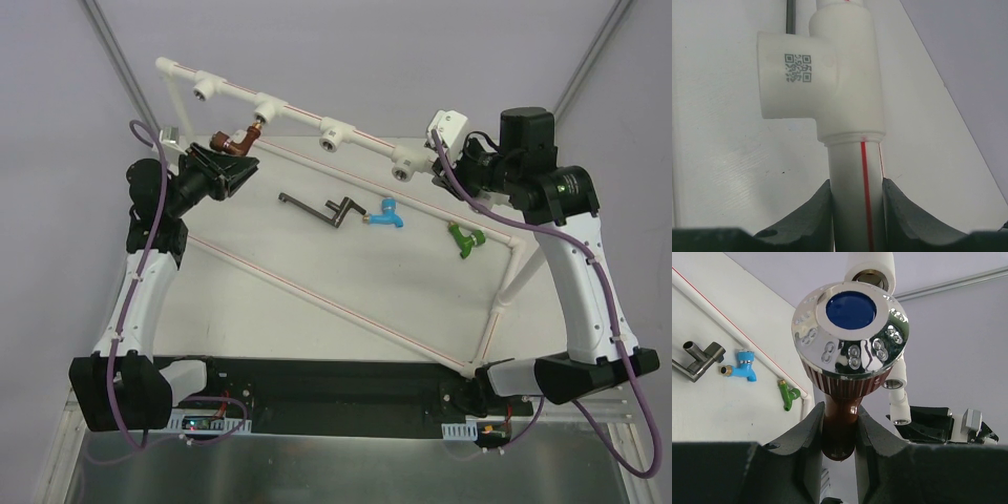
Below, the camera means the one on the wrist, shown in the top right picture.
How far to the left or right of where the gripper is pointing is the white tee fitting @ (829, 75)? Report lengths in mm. left 12
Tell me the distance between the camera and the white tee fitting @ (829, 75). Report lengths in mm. 105
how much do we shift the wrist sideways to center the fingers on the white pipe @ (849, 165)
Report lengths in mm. left 5
